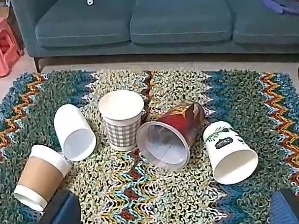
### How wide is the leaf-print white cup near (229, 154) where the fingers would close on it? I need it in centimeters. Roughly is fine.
Maybe 6 cm.

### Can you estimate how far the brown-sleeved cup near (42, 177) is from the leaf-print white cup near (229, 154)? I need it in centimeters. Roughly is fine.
That's roughly 27 cm.

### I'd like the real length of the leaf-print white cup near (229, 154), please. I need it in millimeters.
Maybe 100 mm.

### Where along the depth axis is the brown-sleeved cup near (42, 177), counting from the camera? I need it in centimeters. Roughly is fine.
The brown-sleeved cup near (42, 177) sits about 40 cm away.

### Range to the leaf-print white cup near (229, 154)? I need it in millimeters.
It's 421 mm away.

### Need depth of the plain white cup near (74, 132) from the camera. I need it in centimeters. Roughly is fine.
The plain white cup near (74, 132) sits about 46 cm away.

